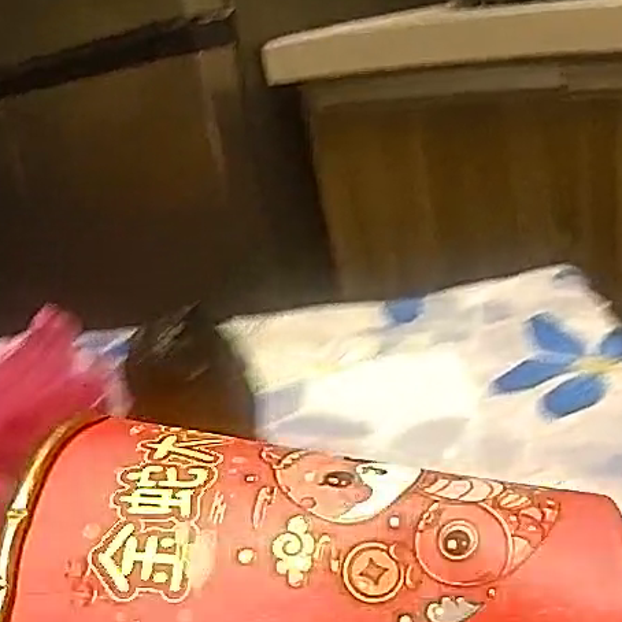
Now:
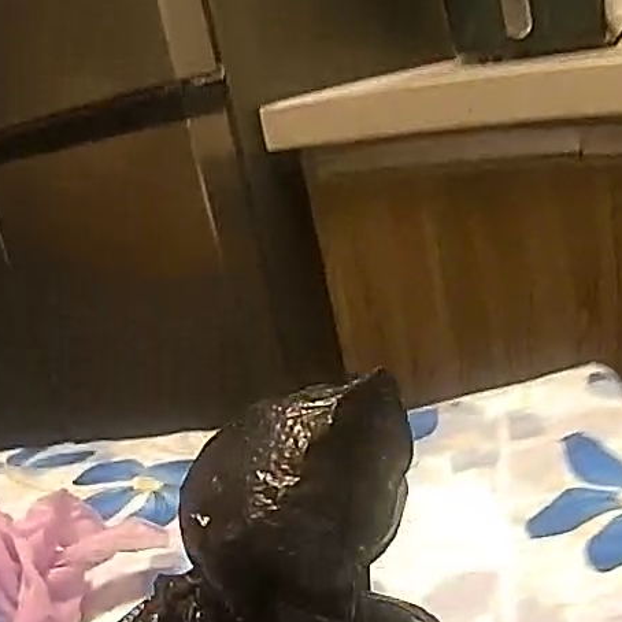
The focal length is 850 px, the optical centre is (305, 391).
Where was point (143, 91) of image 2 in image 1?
[153, 27]
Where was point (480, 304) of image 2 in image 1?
[466, 228]
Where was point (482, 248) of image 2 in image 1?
[469, 175]
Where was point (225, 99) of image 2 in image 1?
[232, 35]
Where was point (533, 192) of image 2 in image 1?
[516, 123]
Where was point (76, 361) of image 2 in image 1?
[85, 281]
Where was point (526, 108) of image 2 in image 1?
[510, 46]
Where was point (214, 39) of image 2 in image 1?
out of view
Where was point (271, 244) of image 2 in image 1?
[272, 170]
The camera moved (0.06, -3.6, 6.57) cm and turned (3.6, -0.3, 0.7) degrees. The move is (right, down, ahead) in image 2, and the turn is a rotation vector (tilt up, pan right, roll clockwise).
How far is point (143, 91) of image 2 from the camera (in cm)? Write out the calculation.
Same point in image 1: (153, 27)
Lens distortion: too large to triangulate
Estimated depth ≈ 83.3 cm
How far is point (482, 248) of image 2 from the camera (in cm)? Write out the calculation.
Same point in image 1: (469, 175)
Lens distortion: too large to triangulate
Estimated depth ≈ 85.6 cm
